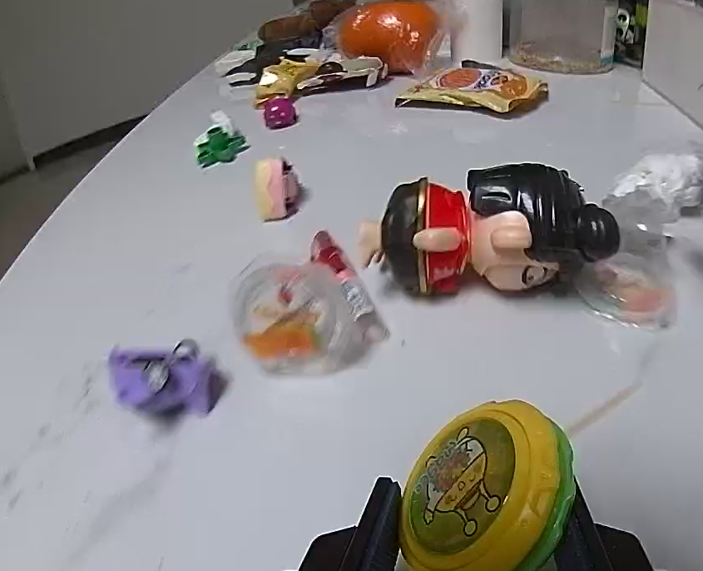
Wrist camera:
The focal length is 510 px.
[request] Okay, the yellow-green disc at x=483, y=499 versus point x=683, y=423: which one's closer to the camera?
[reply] The yellow-green disc at x=483, y=499
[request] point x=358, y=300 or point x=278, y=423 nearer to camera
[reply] Point x=278, y=423
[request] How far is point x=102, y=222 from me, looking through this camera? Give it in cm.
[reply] About 34.5 cm
